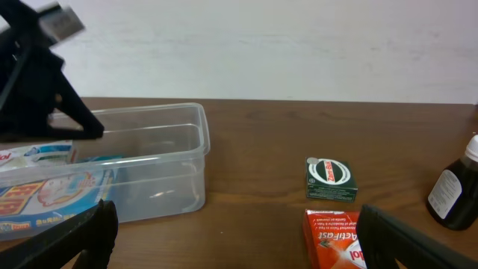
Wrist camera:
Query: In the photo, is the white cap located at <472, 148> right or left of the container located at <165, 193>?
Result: right
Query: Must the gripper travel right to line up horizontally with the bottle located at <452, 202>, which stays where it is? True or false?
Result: true
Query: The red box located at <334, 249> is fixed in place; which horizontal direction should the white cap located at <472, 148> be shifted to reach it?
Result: left
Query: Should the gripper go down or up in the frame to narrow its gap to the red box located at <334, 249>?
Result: down
